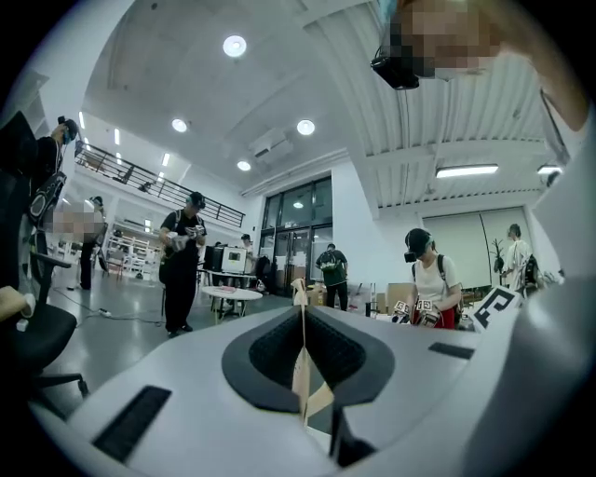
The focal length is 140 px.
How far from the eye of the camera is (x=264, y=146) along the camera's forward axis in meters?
4.190

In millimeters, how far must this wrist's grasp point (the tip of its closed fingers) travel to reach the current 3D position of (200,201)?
1663

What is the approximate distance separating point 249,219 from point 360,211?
4809mm

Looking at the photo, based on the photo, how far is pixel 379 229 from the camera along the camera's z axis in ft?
11.032

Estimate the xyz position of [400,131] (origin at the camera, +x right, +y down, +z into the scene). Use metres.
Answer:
(1.341, -1.368, 1.346)

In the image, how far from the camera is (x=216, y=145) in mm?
4798

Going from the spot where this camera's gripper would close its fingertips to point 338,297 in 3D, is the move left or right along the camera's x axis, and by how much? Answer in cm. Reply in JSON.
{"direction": "right", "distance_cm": 89.3}

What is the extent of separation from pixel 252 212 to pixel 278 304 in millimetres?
4340

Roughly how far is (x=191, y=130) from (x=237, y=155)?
2140 millimetres

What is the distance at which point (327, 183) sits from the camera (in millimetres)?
4966

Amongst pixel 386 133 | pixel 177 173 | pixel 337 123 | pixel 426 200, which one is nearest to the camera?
pixel 337 123

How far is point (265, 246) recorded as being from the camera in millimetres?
5749

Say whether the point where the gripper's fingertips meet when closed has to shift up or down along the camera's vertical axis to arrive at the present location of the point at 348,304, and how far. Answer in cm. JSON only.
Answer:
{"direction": "down", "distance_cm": 143.1}

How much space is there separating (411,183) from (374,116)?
1719 mm

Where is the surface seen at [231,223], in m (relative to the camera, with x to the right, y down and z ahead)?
(-3.066, -0.594, 6.075)

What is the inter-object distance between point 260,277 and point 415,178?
17.004 feet

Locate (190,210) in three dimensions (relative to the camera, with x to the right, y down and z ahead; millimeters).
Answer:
(-1160, -280, 1285)

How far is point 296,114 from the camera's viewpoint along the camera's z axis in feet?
12.164

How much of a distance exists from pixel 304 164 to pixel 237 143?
2894 mm

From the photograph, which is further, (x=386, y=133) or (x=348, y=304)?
(x=348, y=304)

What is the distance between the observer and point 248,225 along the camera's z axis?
6225 mm

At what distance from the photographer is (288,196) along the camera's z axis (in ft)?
19.285

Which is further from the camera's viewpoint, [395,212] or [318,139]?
[318,139]

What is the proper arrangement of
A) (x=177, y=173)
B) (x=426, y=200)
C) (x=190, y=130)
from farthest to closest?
(x=177, y=173)
(x=190, y=130)
(x=426, y=200)

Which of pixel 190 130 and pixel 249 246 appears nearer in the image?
pixel 249 246

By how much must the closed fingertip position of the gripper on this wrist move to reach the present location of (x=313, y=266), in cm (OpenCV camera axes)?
(47.1, 93.9, 433.3)

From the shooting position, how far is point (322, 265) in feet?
9.705
